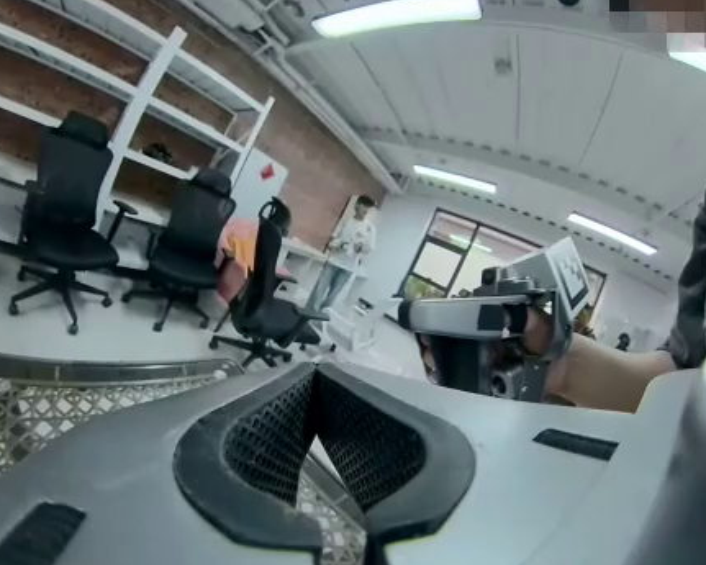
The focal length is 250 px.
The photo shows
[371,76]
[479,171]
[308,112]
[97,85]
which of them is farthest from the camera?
[479,171]

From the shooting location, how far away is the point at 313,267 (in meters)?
3.735

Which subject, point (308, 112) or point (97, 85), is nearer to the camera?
point (97, 85)

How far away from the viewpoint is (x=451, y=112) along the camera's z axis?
7.609 ft

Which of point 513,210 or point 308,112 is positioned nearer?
point 308,112

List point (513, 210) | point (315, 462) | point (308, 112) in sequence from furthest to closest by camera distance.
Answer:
point (513, 210) > point (308, 112) > point (315, 462)

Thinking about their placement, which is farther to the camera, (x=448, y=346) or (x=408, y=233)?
(x=408, y=233)

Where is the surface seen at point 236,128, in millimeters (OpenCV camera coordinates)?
(-1187, -1609, 2092)

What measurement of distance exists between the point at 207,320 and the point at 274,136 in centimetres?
226.9

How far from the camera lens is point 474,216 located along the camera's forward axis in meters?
4.532

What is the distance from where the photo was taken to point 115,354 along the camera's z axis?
957 millimetres

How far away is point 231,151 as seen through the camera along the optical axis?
1962 mm

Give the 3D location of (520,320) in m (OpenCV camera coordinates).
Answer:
(0.143, 0.035, 0.202)

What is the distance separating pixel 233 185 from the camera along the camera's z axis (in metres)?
1.924

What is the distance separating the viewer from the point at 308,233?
379.6cm

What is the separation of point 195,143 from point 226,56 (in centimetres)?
99.4

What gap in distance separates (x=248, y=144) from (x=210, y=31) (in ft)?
4.393

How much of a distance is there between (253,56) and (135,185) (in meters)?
1.817

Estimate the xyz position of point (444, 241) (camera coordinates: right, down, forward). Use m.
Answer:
(1.873, -0.791, 4.965)

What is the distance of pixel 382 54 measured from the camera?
1.800 meters

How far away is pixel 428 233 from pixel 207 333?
14.911 feet

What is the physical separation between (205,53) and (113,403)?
285.1 centimetres

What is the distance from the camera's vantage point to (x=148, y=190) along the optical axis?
174.5 centimetres
